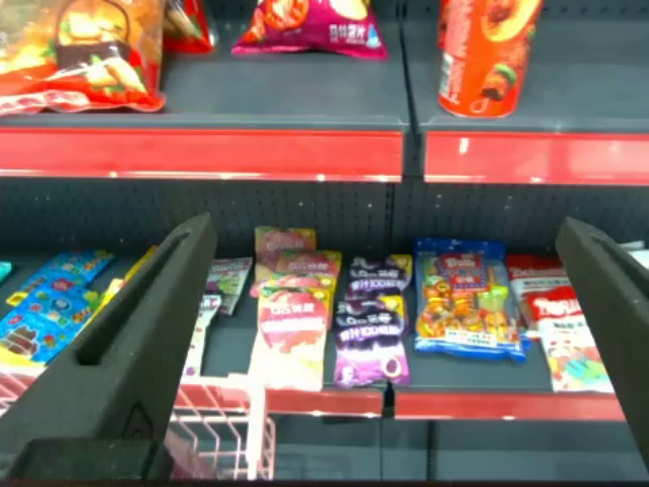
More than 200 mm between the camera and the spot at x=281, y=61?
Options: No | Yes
Yes
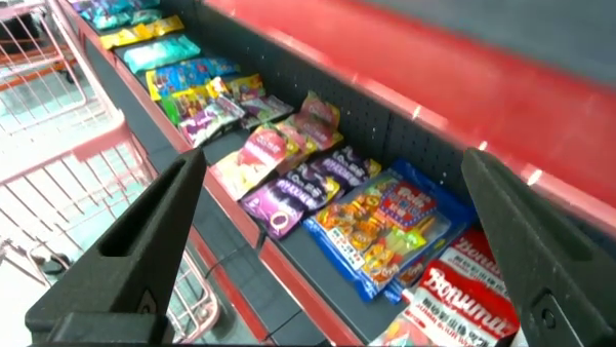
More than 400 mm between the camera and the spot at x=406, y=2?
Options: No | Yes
No
